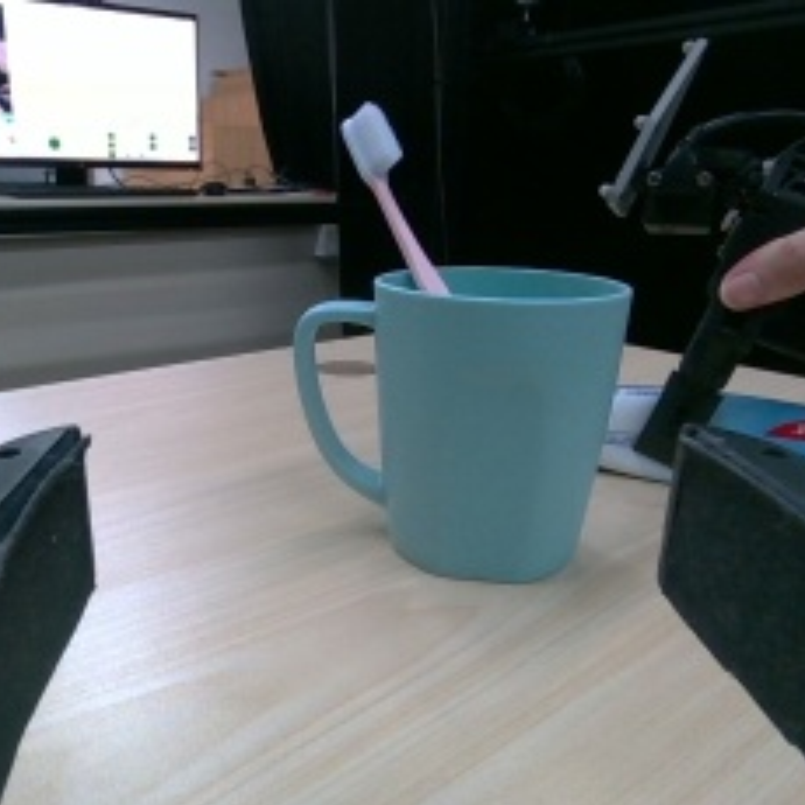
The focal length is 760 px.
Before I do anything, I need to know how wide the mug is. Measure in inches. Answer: 4.3 in.
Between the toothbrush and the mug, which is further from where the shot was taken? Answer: The toothbrush.
